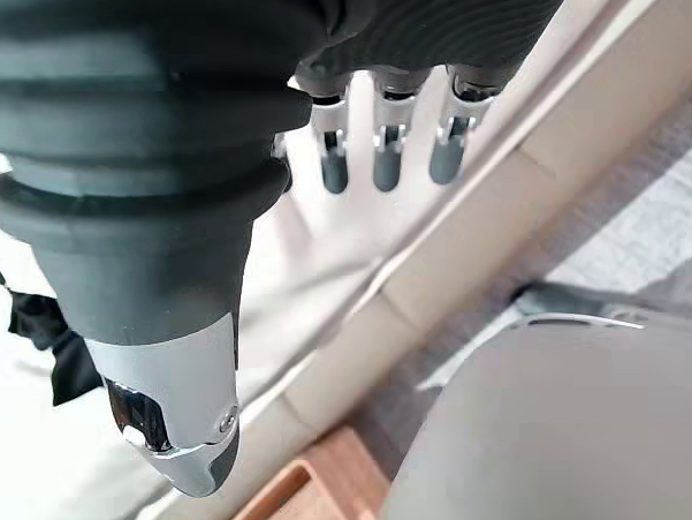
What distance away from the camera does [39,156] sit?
46 mm

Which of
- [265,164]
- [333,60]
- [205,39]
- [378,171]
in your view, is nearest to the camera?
[205,39]

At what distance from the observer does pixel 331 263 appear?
1.345ft

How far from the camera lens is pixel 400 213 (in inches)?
14.47

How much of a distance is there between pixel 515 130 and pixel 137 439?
33.6 cm

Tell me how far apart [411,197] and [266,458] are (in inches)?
14.22

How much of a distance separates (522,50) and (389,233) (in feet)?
0.90

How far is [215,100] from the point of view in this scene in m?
0.05

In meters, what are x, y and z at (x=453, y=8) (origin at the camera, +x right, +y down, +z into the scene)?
(0.022, -0.051, 0.077)

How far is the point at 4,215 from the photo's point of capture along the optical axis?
0.166 feet

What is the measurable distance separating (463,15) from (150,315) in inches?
3.39

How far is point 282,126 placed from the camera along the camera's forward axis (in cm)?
6.2

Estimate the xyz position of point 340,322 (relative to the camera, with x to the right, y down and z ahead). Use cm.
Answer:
(-0.6, 6.9, 39.5)

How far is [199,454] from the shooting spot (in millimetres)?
88

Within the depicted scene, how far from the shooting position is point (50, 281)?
0.192 ft

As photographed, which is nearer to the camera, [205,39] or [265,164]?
[205,39]

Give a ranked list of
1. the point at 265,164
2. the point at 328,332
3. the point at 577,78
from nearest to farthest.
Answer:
the point at 265,164 < the point at 577,78 < the point at 328,332

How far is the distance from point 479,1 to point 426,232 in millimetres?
279

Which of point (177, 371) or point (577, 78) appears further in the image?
point (577, 78)

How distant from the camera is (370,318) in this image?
0.38 meters

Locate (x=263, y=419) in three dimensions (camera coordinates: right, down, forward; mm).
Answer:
(-106, 204, 452)

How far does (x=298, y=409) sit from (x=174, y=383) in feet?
1.25

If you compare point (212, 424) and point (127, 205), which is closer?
point (127, 205)
